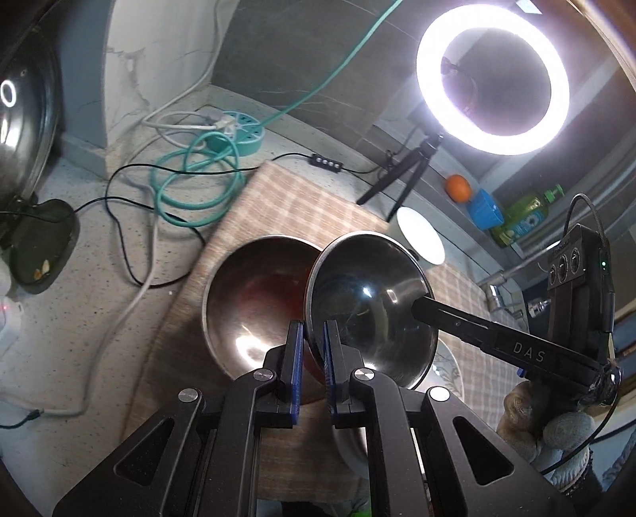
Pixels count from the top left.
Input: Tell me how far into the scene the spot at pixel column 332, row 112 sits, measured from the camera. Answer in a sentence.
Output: The z-distance from the camera to the spot at pixel column 332, row 112 is 422 millimeters.
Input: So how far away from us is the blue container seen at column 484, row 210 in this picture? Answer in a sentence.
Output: Seen from the camera, the blue container seen at column 484, row 210 lies at a depth of 506 millimeters.
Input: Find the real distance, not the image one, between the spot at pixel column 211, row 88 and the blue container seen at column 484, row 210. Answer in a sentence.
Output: The distance separating the spot at pixel column 211, row 88 and the blue container seen at column 484, row 210 is roughly 711 millimeters.
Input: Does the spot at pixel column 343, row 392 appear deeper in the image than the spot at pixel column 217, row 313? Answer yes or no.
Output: No
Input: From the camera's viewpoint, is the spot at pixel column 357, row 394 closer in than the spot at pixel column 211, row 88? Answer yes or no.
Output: Yes
